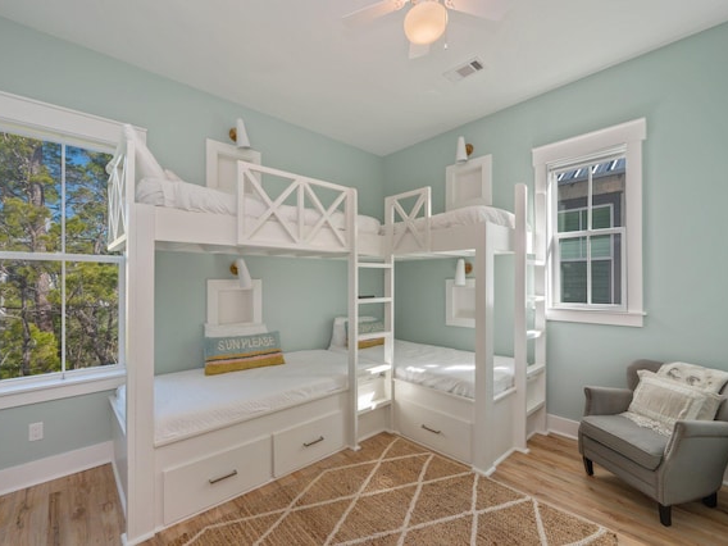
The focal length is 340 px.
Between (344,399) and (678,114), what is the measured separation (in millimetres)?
3388

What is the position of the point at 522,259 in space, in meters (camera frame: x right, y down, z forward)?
(1.31, -0.11, 2.87)

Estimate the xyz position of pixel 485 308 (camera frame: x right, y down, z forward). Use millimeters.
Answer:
(913, 269, 2614)

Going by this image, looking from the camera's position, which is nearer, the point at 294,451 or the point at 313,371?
the point at 294,451

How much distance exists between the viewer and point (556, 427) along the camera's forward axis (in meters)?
3.21

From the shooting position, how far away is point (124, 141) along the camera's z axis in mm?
1875

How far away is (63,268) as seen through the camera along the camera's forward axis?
253cm

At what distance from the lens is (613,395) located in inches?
101

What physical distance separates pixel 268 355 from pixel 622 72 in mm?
3867

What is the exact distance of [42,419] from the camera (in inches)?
91.9

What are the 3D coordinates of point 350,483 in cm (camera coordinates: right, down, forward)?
(-10, 148, 238)

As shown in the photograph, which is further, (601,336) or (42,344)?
(601,336)

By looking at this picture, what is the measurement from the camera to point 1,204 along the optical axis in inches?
90.8

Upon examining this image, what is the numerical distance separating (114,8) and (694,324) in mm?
4568

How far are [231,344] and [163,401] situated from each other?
85cm

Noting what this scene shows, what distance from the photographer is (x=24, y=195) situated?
7.86 feet

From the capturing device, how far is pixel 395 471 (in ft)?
8.38

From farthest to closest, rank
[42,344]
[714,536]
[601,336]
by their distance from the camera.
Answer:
[601,336] → [42,344] → [714,536]

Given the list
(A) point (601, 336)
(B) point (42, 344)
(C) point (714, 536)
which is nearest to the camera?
(C) point (714, 536)

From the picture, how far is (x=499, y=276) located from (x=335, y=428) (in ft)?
7.29

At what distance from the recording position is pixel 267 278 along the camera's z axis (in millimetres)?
3542

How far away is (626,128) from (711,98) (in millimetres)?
482

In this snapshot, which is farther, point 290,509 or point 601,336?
point 601,336
